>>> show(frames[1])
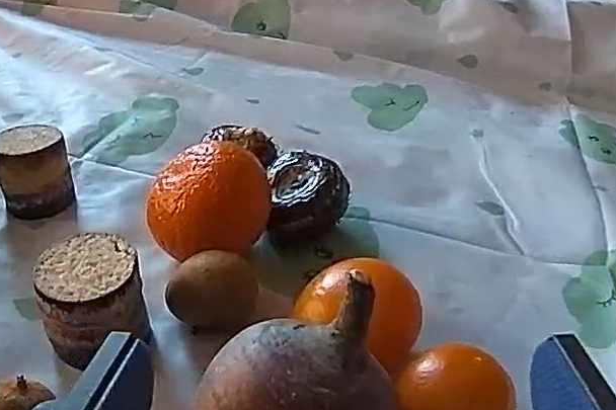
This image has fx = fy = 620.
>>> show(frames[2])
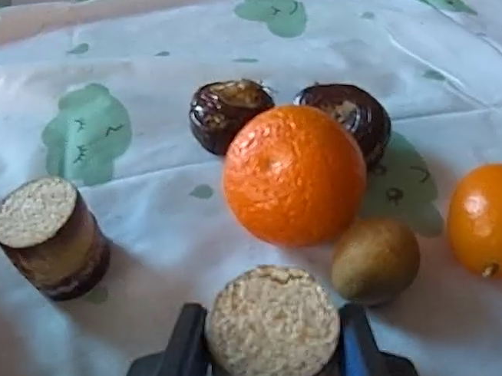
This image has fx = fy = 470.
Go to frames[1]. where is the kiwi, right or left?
left

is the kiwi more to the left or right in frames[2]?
right

